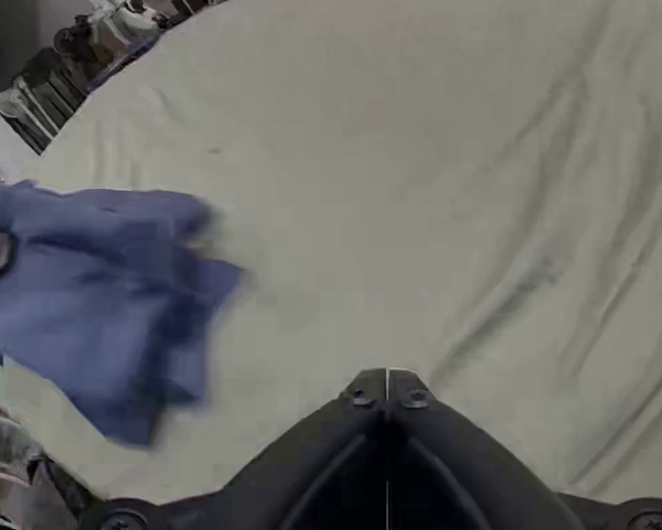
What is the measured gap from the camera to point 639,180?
0.161m

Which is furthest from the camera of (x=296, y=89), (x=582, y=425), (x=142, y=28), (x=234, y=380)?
(x=142, y=28)

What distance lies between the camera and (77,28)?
3389mm

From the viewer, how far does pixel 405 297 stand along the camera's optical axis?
0.206 m

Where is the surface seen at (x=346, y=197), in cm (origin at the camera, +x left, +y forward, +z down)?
(-1.1, 26.6, -4.7)

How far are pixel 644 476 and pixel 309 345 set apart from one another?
0.600 ft

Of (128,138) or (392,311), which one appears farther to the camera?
(128,138)

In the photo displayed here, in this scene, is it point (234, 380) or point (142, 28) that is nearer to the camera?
point (234, 380)

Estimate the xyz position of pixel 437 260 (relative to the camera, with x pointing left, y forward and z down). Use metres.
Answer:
(-0.059, 0.207, -0.002)

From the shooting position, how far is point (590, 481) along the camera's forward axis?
0.120 m

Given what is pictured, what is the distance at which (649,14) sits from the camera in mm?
200

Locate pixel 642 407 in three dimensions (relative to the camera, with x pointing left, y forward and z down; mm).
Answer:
(-127, 120, 67)

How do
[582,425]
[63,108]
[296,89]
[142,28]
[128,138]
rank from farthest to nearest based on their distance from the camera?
[63,108]
[142,28]
[128,138]
[296,89]
[582,425]

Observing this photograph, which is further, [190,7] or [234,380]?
[190,7]

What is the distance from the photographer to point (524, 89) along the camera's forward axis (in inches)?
9.22

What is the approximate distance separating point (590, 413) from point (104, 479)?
1.080ft

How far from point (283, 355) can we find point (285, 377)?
0.045 ft

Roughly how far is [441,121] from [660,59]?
183 millimetres

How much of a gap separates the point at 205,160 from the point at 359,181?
0.206 metres

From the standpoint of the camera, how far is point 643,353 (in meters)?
0.129

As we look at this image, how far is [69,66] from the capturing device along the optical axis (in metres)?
3.862

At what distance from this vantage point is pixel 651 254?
144mm

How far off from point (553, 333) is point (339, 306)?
0.118 metres
